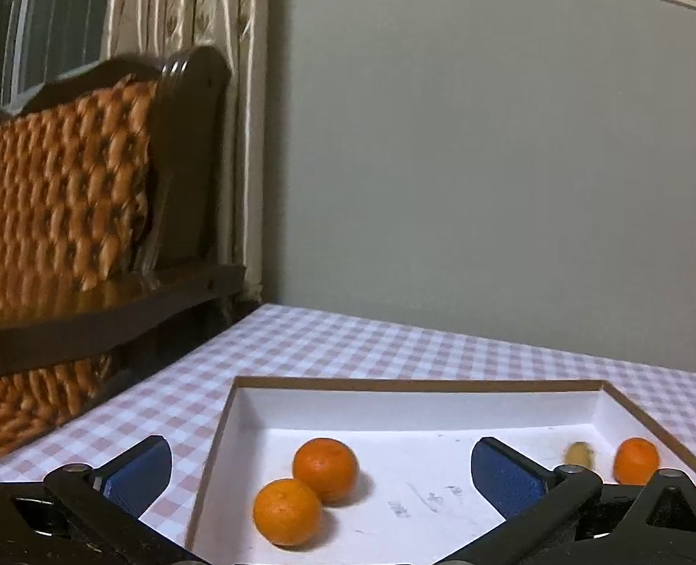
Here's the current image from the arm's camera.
The depth of the spot at pixel [625, 334] is 57 centimeters.
Seen from the camera, the spot at pixel [281, 120] lies at a depth of 69 centimeters.
Along the camera's viewing axis, the spot at pixel [400, 247] is 67 centimeters out.
In this image, the depth of the spot at pixel [444, 451] is roughly 33 centimeters.
In the comparison between the spot at pixel [124, 149] and the spot at pixel [435, 303], the closer to the camera is the spot at pixel [124, 149].
The z-distance from the camera to the spot at pixel [294, 288] is 74 centimeters.
